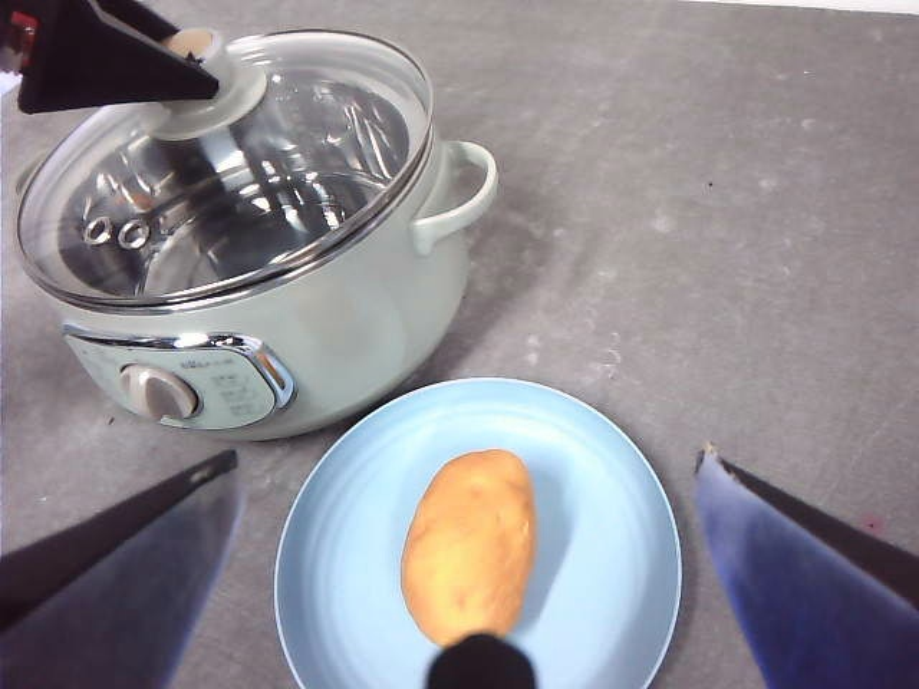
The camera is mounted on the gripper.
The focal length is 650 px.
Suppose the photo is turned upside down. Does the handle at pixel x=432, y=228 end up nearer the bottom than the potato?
yes
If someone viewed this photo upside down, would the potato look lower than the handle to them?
no
